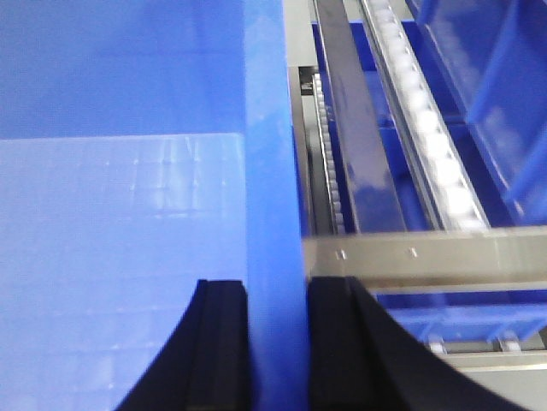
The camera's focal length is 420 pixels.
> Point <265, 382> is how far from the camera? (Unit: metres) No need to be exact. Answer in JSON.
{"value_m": 0.09}
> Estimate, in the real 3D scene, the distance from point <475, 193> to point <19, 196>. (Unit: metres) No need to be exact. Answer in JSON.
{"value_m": 0.37}
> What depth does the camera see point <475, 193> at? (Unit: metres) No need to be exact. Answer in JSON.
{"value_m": 0.39}
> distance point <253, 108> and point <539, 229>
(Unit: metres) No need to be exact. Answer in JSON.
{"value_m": 0.29}
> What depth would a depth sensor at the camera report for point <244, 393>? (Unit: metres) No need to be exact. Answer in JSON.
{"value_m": 0.08}
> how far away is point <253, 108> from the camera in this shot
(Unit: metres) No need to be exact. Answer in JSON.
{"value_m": 0.16}
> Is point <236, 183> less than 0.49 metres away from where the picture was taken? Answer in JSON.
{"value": true}
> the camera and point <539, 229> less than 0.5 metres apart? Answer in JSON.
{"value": true}
